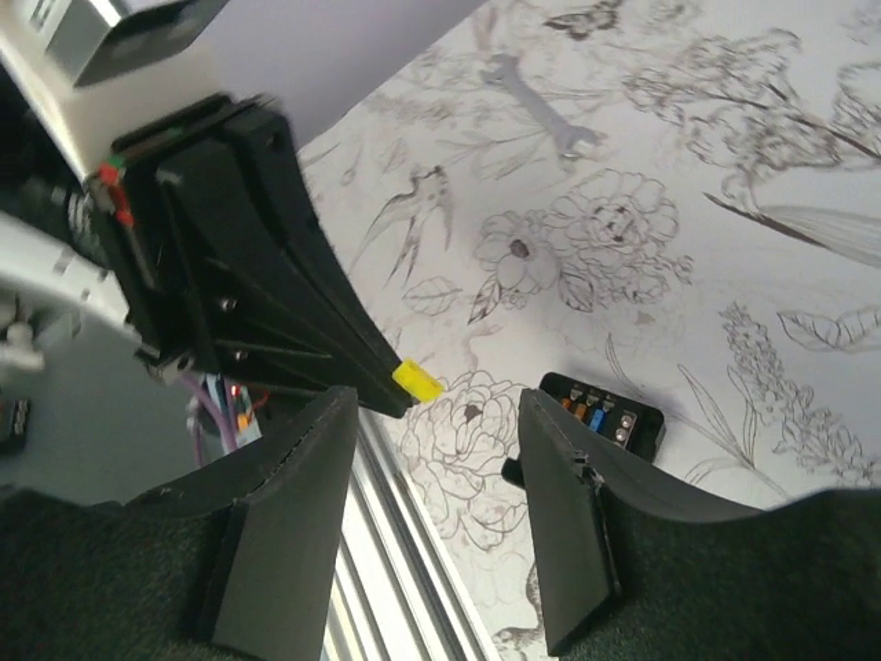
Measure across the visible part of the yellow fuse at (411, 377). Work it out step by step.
True size ~ 1.8 cm
Edges: (399, 366), (435, 397)
Size in the image = sqrt((435 - 399)**2 + (397 - 366)**2) = 48 px
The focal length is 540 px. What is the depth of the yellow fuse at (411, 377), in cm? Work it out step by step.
Distance = focal length * true size / size in the image = 540 * 1.8 / 48 = 20.2 cm
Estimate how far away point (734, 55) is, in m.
0.478
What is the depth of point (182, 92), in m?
0.185
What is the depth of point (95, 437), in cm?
61.9
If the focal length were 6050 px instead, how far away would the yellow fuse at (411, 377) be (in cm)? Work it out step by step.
Distance = focal length * true size / size in the image = 6050 * 1.8 / 48 = 226.9 cm
